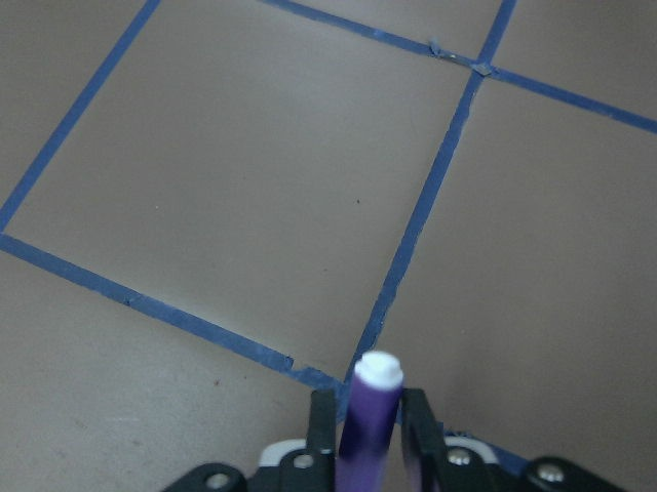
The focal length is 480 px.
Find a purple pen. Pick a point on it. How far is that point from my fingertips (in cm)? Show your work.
Where the fingertips would meet: at (368, 418), depth ≈ 16.0 cm
Purple pen: at (377, 379), depth ≈ 14.6 cm
Forward = object depth - fingertip depth = 14.6 - 16.0 = -1.4 cm
Right of the fingertips ≈ 0.2 cm
Down from the fingertips ≈ -1.7 cm
Total distance = sqrt(forward^2 + right^2 + down^2) = sqrt((-1.4)^2 + 0.2^2 + (-1.7)^2) = 2.2 cm
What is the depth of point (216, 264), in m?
0.293
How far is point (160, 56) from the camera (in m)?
0.344
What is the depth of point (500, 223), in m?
0.299
